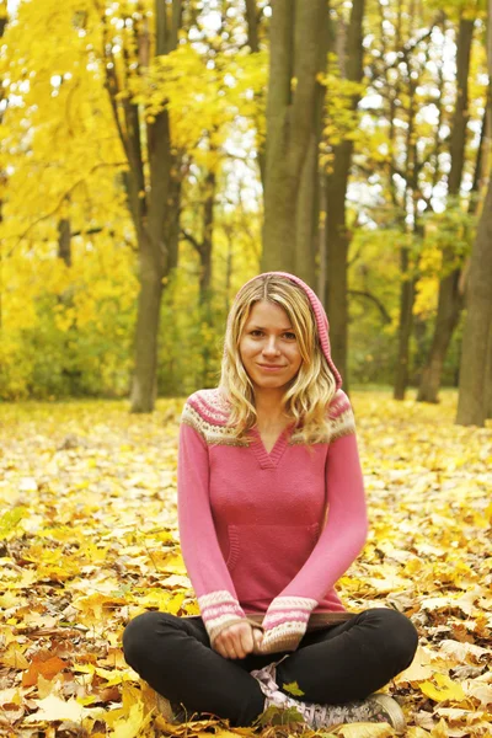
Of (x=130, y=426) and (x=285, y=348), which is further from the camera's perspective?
(x=130, y=426)

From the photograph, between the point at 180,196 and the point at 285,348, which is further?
the point at 180,196

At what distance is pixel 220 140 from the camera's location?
15.2m

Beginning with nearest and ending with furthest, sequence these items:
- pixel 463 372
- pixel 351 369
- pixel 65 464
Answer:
pixel 65 464 < pixel 463 372 < pixel 351 369

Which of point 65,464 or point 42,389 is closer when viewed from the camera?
point 65,464

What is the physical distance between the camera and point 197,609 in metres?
3.70

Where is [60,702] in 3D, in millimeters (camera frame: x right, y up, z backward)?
(-547, -987, -2650)

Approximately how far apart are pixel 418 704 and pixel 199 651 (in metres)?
0.79

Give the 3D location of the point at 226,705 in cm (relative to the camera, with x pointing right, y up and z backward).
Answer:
(-6, -99, -262)

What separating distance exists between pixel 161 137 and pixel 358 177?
943 centimetres

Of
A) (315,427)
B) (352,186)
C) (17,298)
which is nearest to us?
(315,427)

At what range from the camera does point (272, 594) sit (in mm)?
2871

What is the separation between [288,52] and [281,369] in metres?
7.05

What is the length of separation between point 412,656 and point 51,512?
11.9ft

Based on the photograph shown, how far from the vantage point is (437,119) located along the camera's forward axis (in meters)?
20.7

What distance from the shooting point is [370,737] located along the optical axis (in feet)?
8.35

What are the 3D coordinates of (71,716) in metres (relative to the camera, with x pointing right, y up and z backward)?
(-0.50, -1.00, -2.58)

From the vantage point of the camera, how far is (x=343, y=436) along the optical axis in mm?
2947

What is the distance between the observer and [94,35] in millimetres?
13430

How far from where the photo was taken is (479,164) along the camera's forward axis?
18.9m

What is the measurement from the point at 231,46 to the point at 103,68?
3.92 metres

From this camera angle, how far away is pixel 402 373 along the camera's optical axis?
21.5 m

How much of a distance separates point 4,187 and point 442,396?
47.5 feet
